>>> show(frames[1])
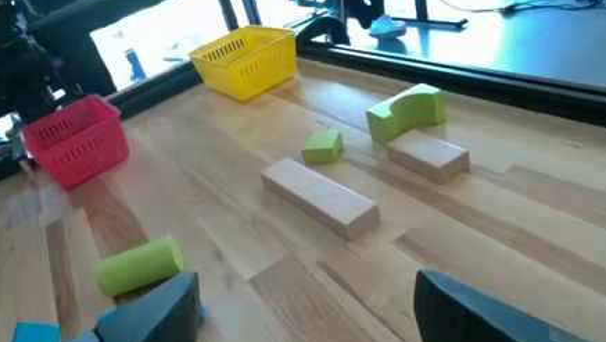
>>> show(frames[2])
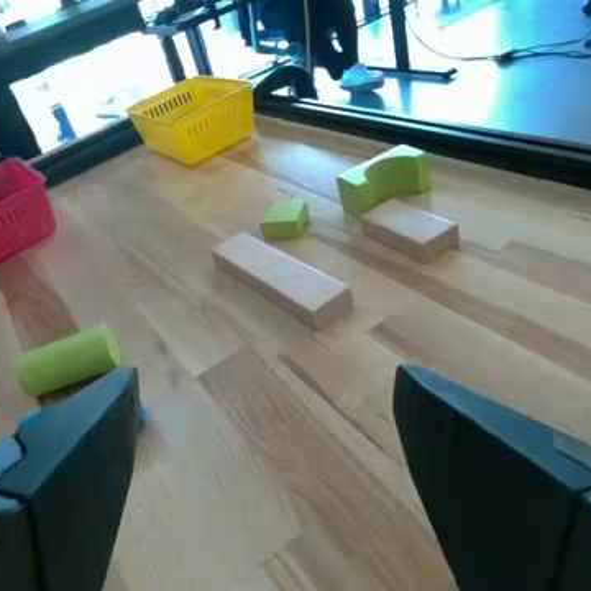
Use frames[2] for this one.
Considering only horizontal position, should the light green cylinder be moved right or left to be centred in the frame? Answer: Right.
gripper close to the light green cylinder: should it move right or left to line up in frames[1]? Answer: Left.
